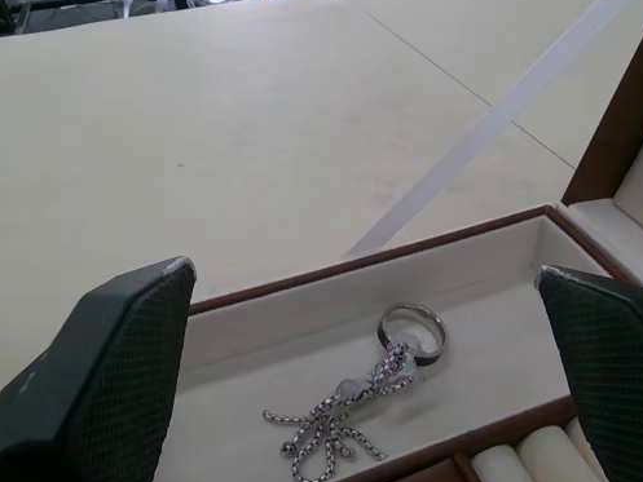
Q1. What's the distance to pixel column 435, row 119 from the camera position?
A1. 0.336 m

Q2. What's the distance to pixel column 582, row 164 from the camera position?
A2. 0.177 m

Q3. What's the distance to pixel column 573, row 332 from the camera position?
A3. 0.090 m

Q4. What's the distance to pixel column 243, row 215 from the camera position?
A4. 0.274 m

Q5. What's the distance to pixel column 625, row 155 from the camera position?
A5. 0.174 m

